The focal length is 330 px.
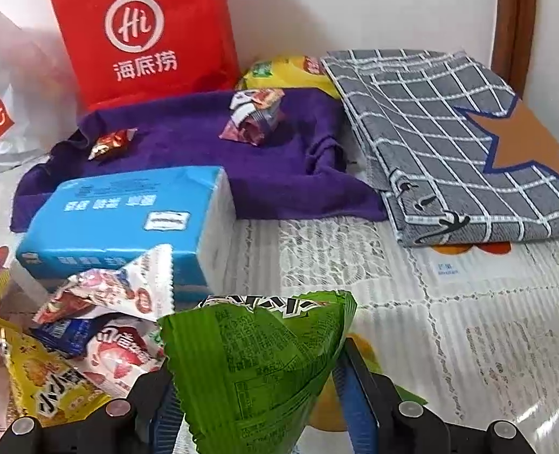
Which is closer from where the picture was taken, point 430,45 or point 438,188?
point 438,188

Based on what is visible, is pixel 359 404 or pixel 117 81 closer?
pixel 359 404

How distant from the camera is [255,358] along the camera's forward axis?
0.218 feet

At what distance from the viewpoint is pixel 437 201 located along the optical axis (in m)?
0.222

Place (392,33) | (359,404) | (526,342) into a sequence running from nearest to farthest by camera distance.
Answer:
(359,404)
(526,342)
(392,33)

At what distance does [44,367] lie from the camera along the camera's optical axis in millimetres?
139

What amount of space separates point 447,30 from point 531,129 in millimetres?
249

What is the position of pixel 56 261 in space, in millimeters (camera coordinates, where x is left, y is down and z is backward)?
(151, 20, -188)

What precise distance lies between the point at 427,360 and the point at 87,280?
21.2cm

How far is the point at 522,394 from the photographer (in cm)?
14.4

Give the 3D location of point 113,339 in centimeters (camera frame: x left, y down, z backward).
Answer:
(9.8, 6.5, -17.0)

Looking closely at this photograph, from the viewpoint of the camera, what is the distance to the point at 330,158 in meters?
0.268

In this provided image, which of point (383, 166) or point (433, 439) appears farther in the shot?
point (383, 166)

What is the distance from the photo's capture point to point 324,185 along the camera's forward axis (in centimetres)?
25.0

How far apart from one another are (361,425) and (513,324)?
180mm

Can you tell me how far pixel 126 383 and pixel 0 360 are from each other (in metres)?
0.112

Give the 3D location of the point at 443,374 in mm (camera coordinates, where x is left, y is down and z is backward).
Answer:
(-99, 84, -165)

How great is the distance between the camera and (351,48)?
1.548ft

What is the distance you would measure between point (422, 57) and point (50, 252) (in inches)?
19.34

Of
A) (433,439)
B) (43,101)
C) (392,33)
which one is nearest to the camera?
(433,439)

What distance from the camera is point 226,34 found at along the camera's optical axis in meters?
0.387

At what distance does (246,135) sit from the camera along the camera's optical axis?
336mm

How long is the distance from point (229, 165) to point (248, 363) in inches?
11.01
